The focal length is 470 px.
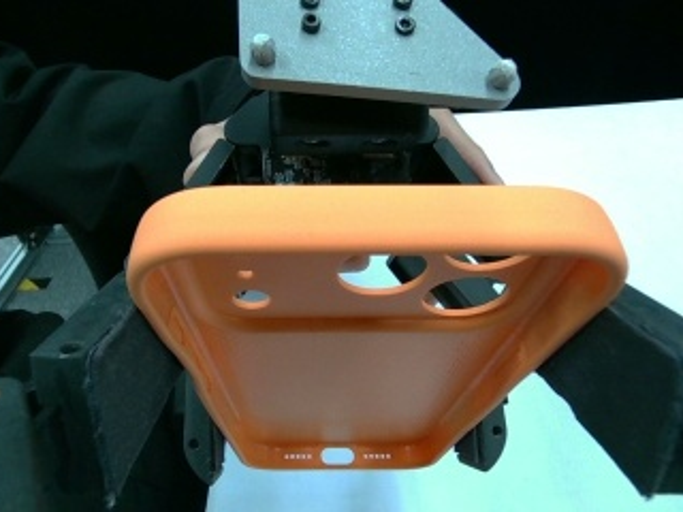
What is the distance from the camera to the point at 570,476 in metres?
0.234

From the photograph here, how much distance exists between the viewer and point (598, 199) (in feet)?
1.355

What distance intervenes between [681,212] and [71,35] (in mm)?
972

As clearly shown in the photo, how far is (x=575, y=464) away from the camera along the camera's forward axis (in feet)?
0.783

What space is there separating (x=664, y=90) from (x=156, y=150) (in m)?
1.381

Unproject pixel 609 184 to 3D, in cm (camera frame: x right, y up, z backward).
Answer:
(24.2, 6.5, -43.2)

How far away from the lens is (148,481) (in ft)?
0.908

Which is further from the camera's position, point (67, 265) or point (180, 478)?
point (67, 265)

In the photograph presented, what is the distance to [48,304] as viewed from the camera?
4.231 feet

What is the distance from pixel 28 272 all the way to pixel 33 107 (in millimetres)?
1369

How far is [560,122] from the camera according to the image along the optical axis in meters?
0.528

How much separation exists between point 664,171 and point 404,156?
410mm

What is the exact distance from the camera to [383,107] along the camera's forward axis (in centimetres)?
11.9

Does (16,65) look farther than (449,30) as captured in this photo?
Yes

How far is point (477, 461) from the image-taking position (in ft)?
0.452

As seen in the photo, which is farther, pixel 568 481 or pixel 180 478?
pixel 180 478

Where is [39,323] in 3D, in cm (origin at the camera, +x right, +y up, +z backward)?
(-23.0, -5.1, -33.9)

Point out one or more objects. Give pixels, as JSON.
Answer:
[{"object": "case", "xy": [378, 353]}]
